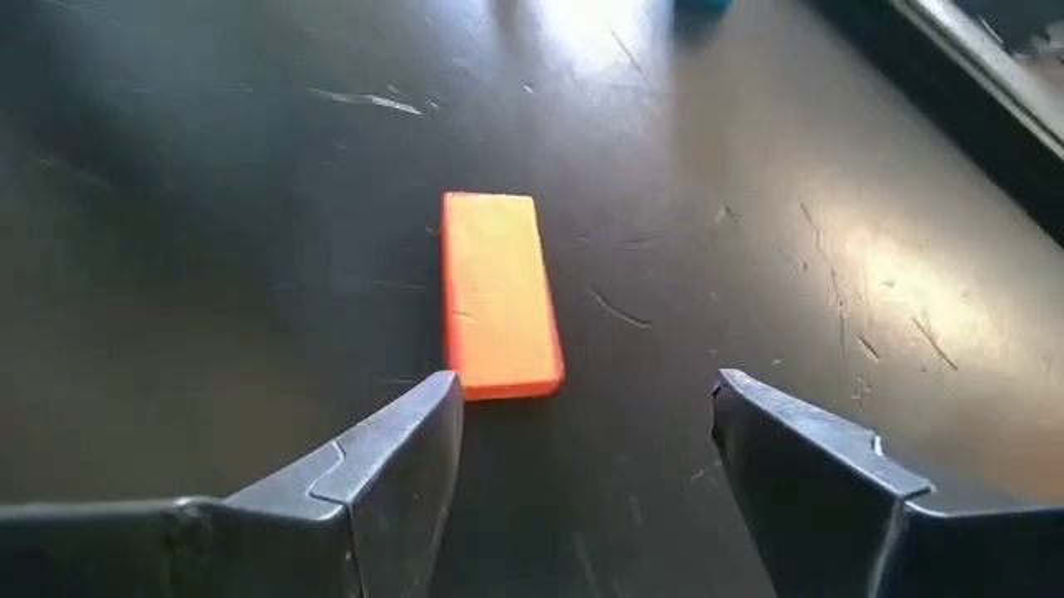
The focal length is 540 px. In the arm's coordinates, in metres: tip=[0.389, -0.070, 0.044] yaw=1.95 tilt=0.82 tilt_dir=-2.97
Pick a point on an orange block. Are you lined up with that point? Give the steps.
Orange block: pixel (501, 329)
Where the gripper would land if lowered vertically: (538, 440)
Error right in the image: about -0.014 m
Error up in the image: about 0.026 m
Image right, in the arm's axes = (cos(yaw), sin(yaw)) = (cos(1.95), sin(1.95)) = (-0.370, 0.929)
Image up, in the arm's axes = (-sin(yaw), cos(yaw)) = (-0.929, -0.370)
Move = error right * image right + error up * image up = -0.014 * (-0.370, 0.929) + 0.026 * (-0.929, -0.370) = (-0.019, -0.023) m
New position = tip + move = (0.389, -0.070) + (-0.019, -0.023) = (0.370, -0.093) m
Length of the move = sqrt((-0.019)^2 + (-0.023)^2) = 0.030 m
Lined up (within 0.02 m)? 0.030 >= 0.02, so no
